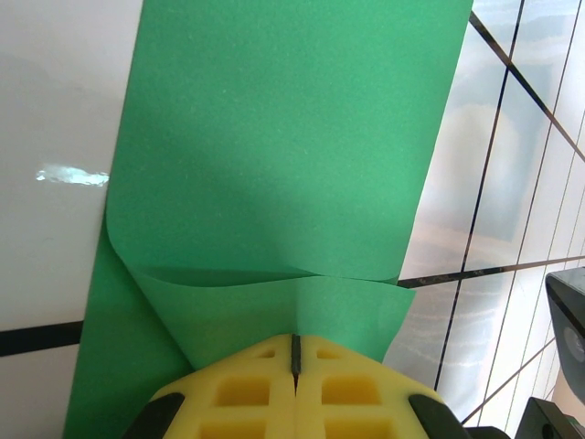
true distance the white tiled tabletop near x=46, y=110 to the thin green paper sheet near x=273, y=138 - 4 centimeters
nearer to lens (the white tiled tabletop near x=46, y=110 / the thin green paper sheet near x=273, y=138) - The white tiled tabletop
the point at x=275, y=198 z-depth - 8 centimeters
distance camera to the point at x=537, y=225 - 26 centimeters
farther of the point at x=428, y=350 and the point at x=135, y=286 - The point at x=428, y=350
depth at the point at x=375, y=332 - 12 centimeters
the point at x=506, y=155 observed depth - 19 centimeters
